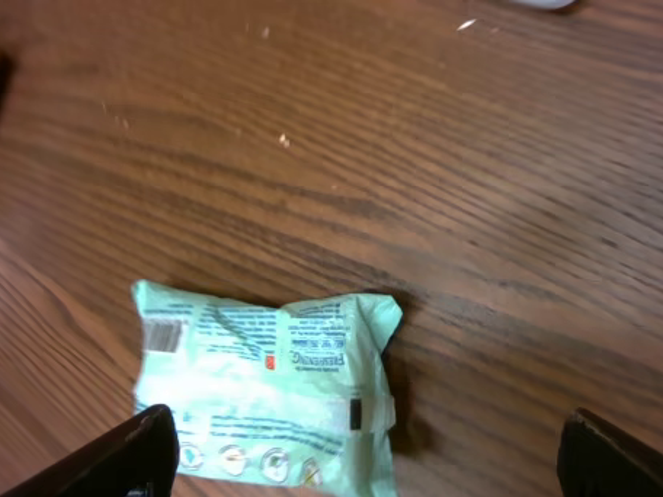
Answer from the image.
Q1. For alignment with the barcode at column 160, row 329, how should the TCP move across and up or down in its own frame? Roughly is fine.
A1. 8 cm left and 3 cm down

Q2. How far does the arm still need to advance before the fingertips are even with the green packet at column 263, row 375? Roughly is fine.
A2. Roughly 7 cm

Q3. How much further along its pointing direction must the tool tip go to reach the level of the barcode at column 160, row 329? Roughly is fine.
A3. Roughly 9 cm

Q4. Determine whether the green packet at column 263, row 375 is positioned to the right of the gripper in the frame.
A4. No

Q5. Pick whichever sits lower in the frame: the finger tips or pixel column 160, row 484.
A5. Pixel column 160, row 484

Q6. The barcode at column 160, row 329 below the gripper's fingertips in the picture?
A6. No

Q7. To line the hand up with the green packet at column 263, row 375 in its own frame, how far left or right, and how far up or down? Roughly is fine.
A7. 4 cm left and 4 cm down

